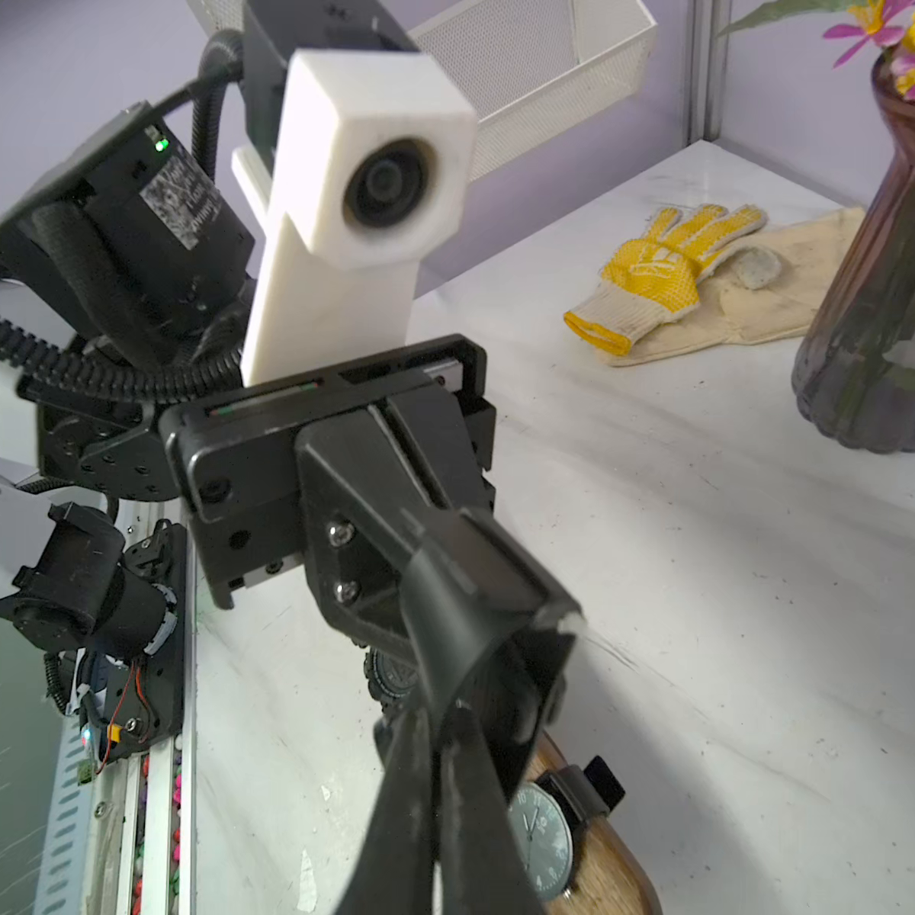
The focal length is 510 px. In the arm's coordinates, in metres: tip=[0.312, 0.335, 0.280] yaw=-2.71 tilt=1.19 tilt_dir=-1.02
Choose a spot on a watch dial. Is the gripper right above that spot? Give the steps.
Watch dial: at (540, 827)
Going straight down, the gripper lands at: (546, 841)
Gap right in the image ~ -0.002 m
Gap up in the image ~ 0.004 m
Image right, in the arm's axes = (cos(yaw), sin(yaw)) = (cos(-2.71), sin(-2.71)) = (-0.908, -0.418)
Image up, in the arm's axes = (-sin(yaw), cos(yaw)) = (0.418, -0.908)
Move = gap right * image right + gap up * image up = -0.002 * (-0.908, -0.418) + 0.004 * (0.418, -0.908) = (0.003, -0.003) m
Goal = tip + move = (0.312, 0.335) + (0.003, -0.003) = (0.315, 0.332) m
Length of the move = sqrt(0.003**2 + (-0.003)**2) = 0.004 m
Lined up (within 0.02 m)? 0.004 < 0.02, so yes
